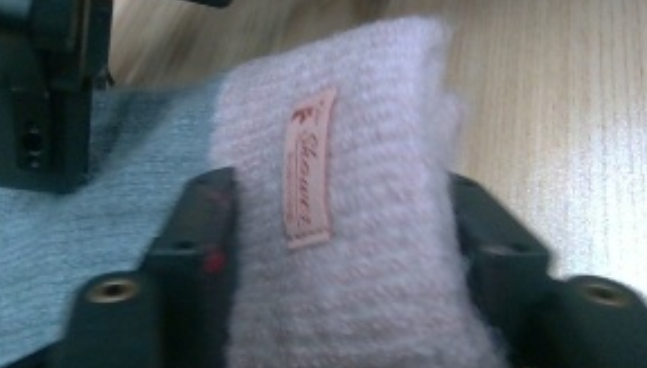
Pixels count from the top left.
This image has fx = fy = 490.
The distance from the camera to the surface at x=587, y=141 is 12.3 cm.
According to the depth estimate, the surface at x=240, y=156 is 10.2 cm from the camera.
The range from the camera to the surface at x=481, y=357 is 7.5 cm.
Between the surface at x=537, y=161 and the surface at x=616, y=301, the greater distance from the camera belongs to the surface at x=537, y=161.
